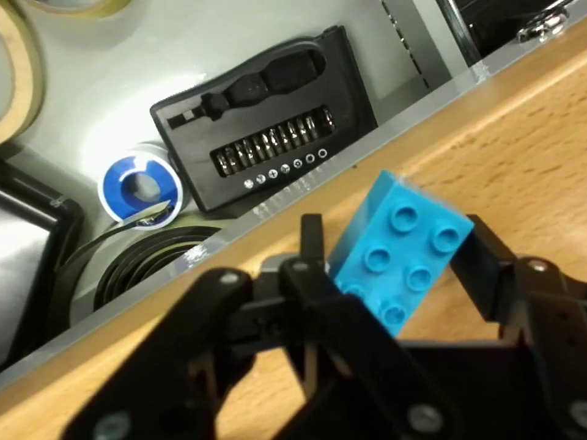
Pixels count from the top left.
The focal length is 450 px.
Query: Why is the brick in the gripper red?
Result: The brick in the gripper is actually blue, not red.
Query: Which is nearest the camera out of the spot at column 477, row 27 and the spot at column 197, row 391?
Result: the spot at column 197, row 391
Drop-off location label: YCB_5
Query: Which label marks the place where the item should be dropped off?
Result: YCB_5
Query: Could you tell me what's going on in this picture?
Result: A black gripper is holding a toy building brick above a light wooden surface. Next to it is an open drawer or tray with assorted tools and supplies, including a bit set in a black case and some rolls of tape.
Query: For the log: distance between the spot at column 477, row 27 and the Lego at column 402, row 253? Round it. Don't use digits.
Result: seventeen centimetres
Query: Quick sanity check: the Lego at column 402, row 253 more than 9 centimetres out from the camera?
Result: yes
